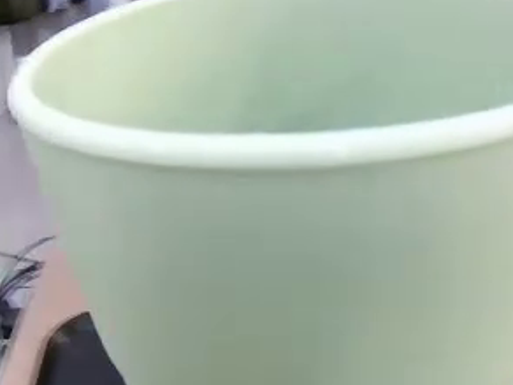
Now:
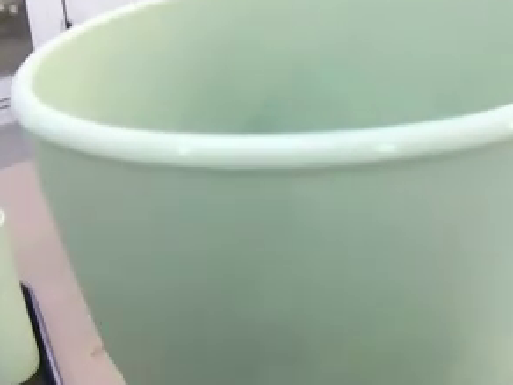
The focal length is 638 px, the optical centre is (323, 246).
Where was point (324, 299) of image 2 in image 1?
moved
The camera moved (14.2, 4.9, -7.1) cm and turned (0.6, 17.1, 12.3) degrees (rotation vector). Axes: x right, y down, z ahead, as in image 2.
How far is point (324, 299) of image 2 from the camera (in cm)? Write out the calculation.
Same point in image 1: it moved, so can't triangulate
Estimated depth ≈ 6.3 cm
